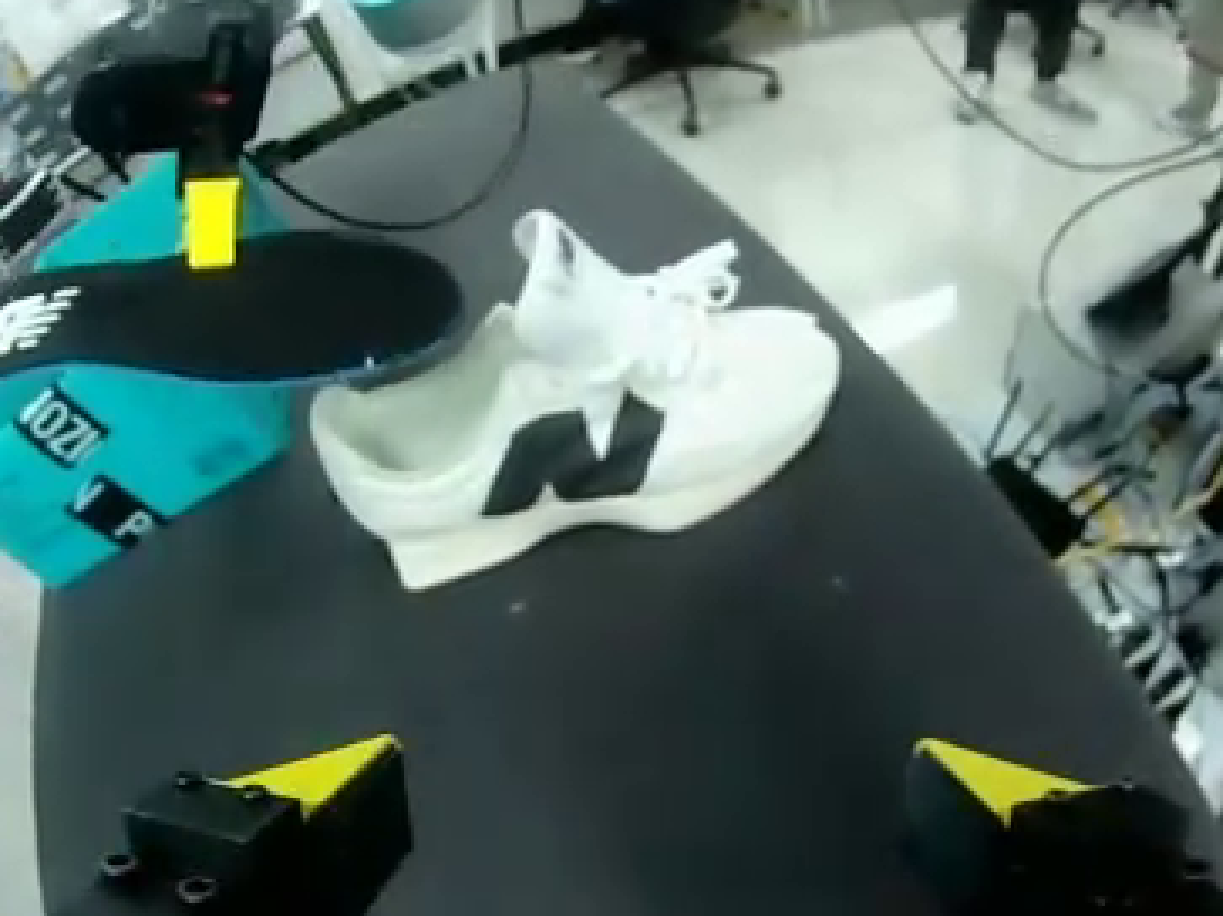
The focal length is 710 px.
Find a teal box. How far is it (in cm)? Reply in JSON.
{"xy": [79, 459], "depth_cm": 39.2}
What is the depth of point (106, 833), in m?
0.32
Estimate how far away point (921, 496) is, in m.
0.38
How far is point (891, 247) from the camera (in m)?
1.67
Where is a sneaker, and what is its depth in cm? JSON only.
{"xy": [1046, 92], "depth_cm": 210.2}
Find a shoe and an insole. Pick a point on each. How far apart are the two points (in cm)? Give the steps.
Shoe: pixel (628, 402), depth ≈ 35.8 cm
Insole: pixel (318, 308), depth ≈ 27.2 cm
Offset in the image plane ≈ 13.4 cm
Depth offset = 35.8 - 27.2 = 8.6 cm
Straight-line distance = √(offset in the image plane² + depth offset²) = √(13.4² + 8.6²) = 15.9 cm
